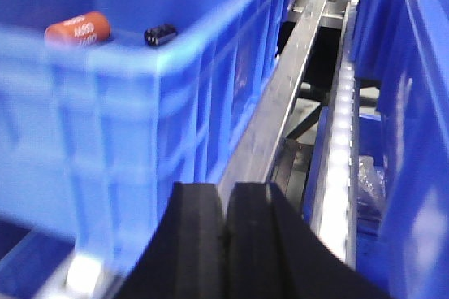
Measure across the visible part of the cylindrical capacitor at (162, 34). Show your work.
Physical span ≈ 4.8 cm
Endpoints: (145, 40), (176, 30)
Span in pixels = √((176 - 145)² + (40 - 30)²) = 33 px
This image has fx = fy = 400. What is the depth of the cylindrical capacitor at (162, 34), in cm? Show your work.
Distance = focal length × physical span / span in pixels = 400 × 4.8 / 33 = 58.2 cm
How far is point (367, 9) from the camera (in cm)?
55.1
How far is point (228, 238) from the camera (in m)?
0.089
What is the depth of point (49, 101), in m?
0.207
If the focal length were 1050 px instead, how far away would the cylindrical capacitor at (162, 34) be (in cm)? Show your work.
Distance = focal length × physical span / span in pixels = 1050 × 4.8 / 33 = 152.7 cm
